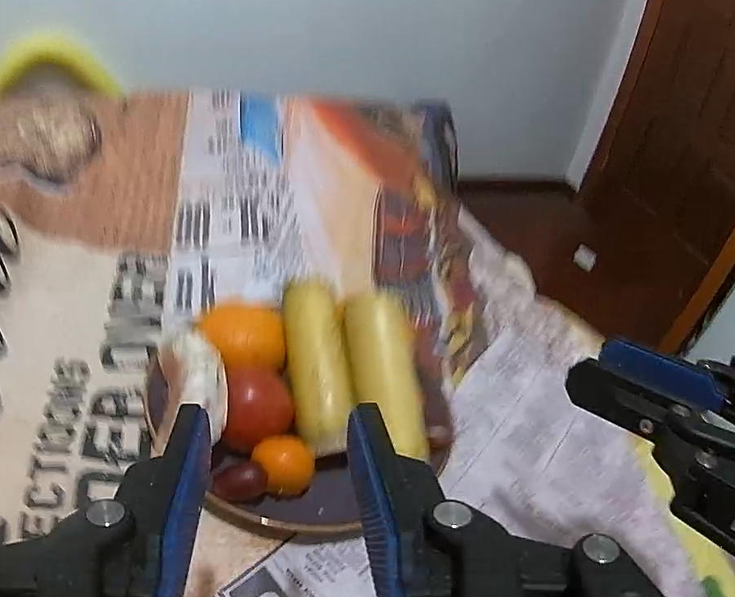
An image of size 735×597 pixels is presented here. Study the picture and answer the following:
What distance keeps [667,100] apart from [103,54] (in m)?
2.00

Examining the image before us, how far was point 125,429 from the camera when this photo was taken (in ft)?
0.86

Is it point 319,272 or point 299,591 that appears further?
point 319,272

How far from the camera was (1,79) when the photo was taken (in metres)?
0.88

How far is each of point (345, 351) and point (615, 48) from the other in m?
2.17

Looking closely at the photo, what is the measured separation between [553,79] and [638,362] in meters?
1.93

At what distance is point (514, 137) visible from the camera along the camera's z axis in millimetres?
1892

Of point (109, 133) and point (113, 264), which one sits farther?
point (109, 133)

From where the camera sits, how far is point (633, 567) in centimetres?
6.6

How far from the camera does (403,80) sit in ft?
4.86

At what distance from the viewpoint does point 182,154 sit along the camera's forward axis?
48.6 cm

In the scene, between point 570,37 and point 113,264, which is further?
point 570,37

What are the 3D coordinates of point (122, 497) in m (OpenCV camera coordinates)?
(-0.044, 0.038, 0.080)

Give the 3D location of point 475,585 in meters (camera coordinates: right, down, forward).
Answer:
(0.018, 0.042, 0.065)

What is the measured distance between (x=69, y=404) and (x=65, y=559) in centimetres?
24.8

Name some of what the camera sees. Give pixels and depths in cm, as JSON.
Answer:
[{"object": "dark plate", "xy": [306, 525], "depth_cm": 23.0}, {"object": "tomato", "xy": [257, 406], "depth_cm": 25.7}, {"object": "pale slice", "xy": [200, 373], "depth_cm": 23.7}, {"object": "dark grape", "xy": [241, 481], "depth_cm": 23.2}]

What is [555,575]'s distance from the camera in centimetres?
7.0

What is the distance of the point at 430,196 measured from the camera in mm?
551
